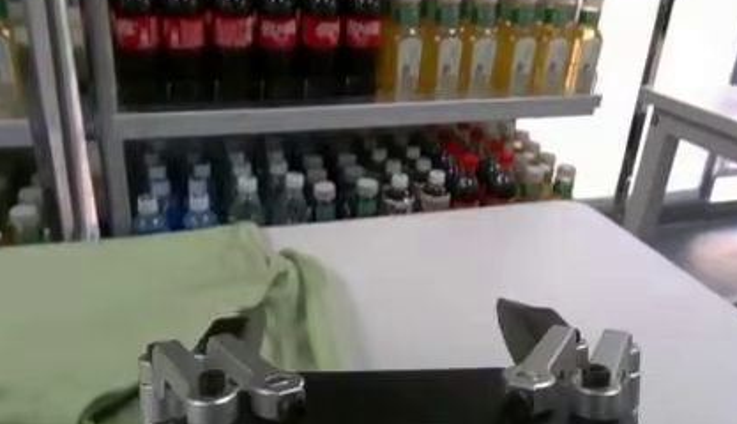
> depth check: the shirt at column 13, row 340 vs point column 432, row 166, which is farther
point column 432, row 166
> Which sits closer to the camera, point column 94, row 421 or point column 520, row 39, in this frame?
point column 94, row 421
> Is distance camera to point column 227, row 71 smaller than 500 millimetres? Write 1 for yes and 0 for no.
0
